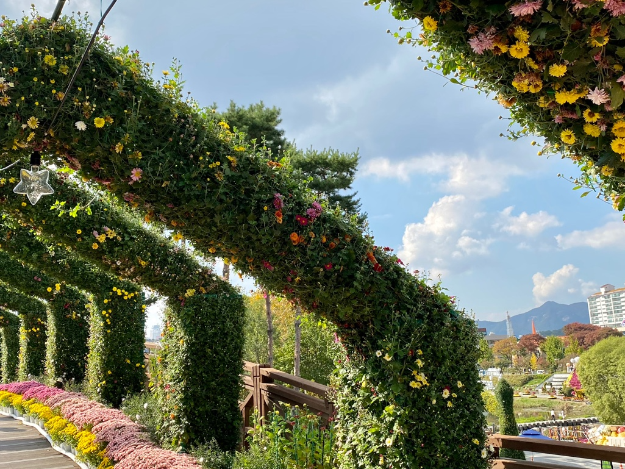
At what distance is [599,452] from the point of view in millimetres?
4513

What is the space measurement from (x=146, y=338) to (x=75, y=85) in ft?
27.1

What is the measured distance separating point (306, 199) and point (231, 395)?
4.12 metres

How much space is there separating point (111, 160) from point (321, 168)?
55.0ft

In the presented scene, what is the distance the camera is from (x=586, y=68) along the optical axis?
2.02 m

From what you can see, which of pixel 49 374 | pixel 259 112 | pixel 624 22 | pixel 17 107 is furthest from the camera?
pixel 259 112

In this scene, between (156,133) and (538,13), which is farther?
(156,133)

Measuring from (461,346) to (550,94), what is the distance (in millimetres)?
2419

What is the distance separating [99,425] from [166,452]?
174 cm

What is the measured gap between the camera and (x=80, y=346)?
12.6 meters

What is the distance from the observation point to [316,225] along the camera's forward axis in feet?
13.3

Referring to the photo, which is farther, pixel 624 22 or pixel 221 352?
pixel 221 352

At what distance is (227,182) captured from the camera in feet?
12.9

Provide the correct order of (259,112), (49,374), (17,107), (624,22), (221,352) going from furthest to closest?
(259,112), (49,374), (221,352), (17,107), (624,22)

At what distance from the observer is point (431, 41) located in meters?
2.38

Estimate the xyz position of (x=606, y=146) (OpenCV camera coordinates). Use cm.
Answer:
(125, -38, 228)

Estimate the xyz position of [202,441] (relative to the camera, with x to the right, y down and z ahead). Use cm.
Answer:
(-141, 265, 686)

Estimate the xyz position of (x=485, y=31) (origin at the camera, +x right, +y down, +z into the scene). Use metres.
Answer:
(0.68, -0.79, 2.08)

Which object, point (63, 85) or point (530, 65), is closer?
point (530, 65)

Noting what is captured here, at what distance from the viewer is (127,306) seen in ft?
35.4

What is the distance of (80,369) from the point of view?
41.2 feet

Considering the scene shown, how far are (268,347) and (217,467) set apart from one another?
59.5ft

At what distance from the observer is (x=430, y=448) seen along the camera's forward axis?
3.83 meters
